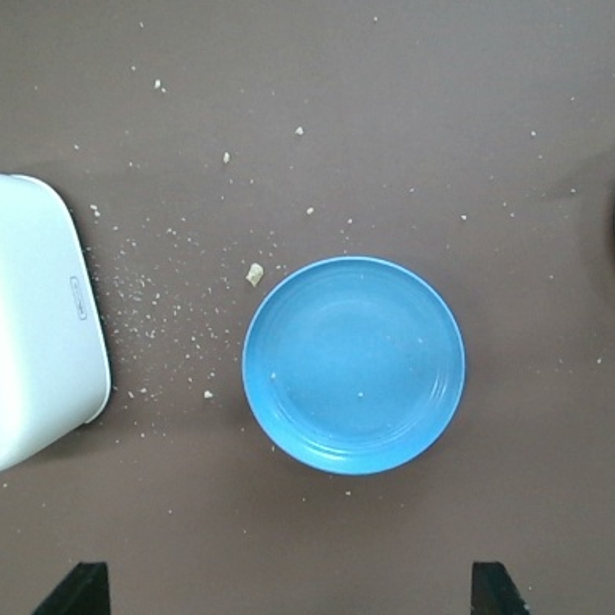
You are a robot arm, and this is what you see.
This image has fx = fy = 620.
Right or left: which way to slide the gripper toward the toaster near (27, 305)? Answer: Left.
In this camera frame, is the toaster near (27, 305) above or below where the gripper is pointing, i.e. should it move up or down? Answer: Up.
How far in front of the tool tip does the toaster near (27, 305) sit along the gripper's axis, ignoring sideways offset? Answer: Approx. 28.6 centimeters.
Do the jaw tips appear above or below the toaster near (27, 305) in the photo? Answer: Below.
